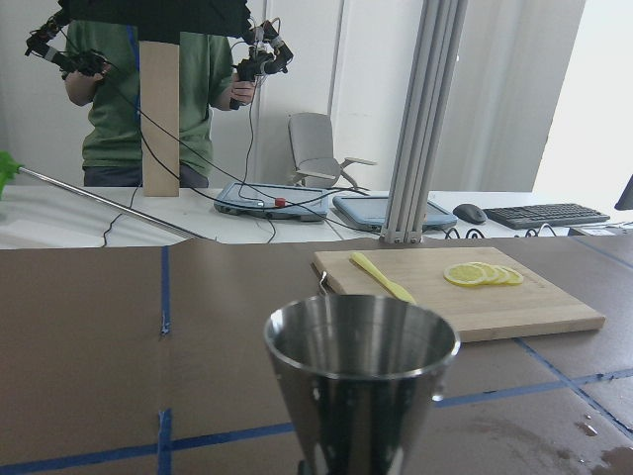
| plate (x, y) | not in this picture |
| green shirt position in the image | [207, 100] |
